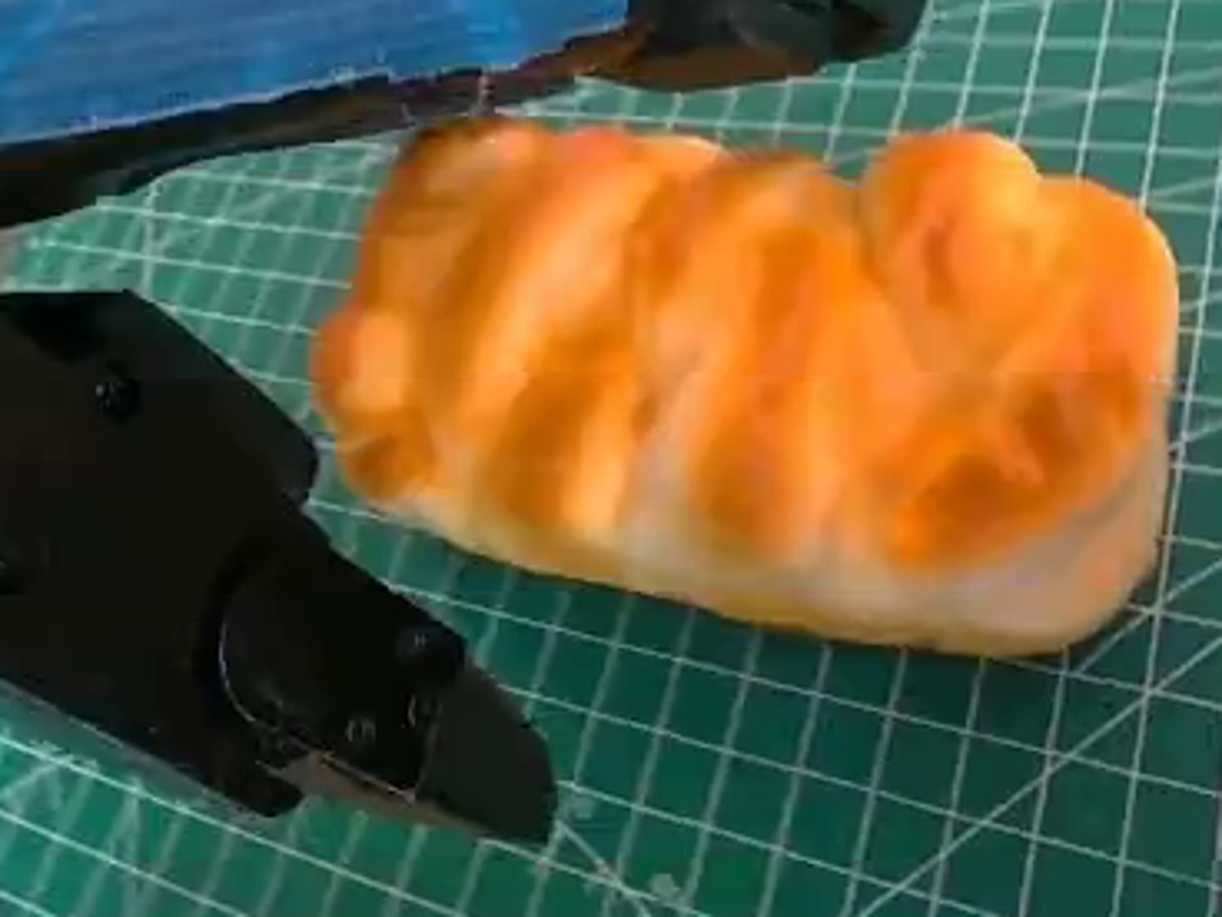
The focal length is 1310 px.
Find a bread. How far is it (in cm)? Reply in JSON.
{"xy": [755, 390], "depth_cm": 14.4}
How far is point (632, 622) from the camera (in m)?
0.18
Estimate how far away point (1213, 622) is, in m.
0.15
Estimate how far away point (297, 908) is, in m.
0.17
